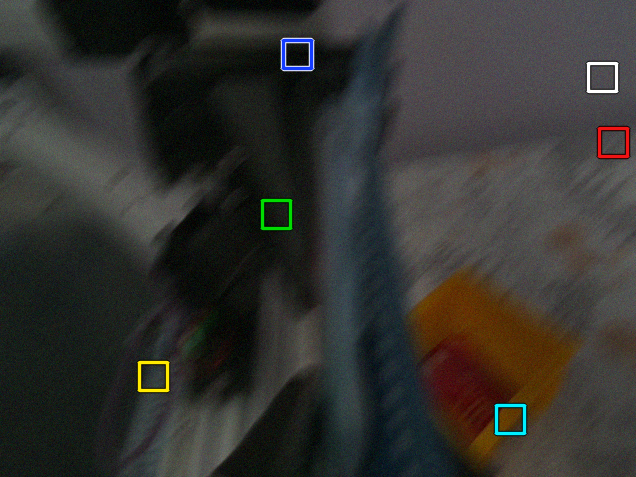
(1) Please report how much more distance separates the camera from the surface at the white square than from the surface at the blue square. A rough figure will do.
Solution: 442 millimetres.
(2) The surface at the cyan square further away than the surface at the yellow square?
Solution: No.
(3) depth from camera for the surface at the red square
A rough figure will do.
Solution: 605 millimetres.
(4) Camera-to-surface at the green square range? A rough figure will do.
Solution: 133 millimetres.
